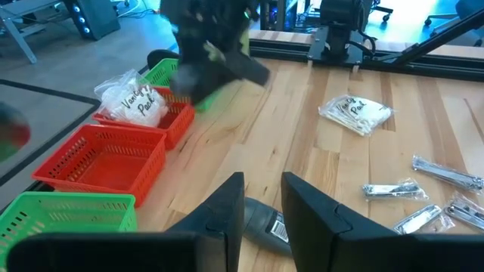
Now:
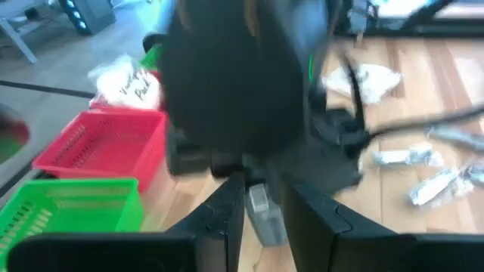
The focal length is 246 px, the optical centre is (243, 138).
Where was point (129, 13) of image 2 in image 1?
[134, 22]
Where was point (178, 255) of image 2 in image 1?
on the gripper
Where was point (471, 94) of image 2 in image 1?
[457, 132]
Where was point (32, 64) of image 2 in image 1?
[32, 65]
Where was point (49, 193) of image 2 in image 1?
[44, 205]
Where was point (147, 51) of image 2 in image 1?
[151, 66]
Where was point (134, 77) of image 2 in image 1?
[139, 92]
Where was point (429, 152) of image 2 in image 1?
[416, 186]
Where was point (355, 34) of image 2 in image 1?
[351, 65]
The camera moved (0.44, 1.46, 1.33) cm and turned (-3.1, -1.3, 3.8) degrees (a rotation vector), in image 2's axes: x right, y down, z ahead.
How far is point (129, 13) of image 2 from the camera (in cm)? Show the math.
Match in image 1: (134, 22)
Lens distortion: small
With the camera's turn undone = (134, 22) rotated by (3.1, 1.3, -3.8) degrees = (130, 14)
Shift in x = 130 - 129 = 1 px, too small to triangulate
Depth by eye ~ 351.2 cm
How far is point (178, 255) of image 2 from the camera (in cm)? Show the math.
Match in image 1: it moves with the camera, so can't triangulate
Depth by eye ~ 3.5 cm
